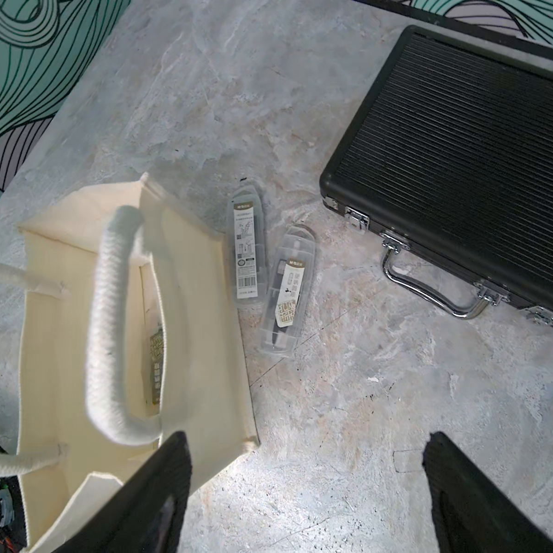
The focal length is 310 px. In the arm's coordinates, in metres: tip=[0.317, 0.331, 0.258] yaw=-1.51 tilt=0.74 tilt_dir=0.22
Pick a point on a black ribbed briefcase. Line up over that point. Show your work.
Black ribbed briefcase: at (509, 171)
Where the gripper would land: (334, 388)
Gap right in the picture ≈ 0.179 m
Gap up in the picture ≈ 0.195 m
Picture right, in the arm's axes = (cos(yaw), sin(yaw)) = (cos(-1.51), sin(-1.51)) = (0.061, -0.998)
Picture up, in the arm's axes = (-sin(yaw), cos(yaw)) = (0.998, 0.061)
Move = gap right × picture right + gap up × picture up = 0.179 × (0.061, -0.998) + 0.195 × (0.998, 0.061) = (0.206, -0.167) m
New position = tip + move = (0.317, 0.331) + (0.206, -0.167) = (0.523, 0.164) m
Distance to move = √(0.206² + (-0.167)²) = 0.265 m
Lined up before the move (within 0.02 m)? 0.265 ≥ 0.02, so no
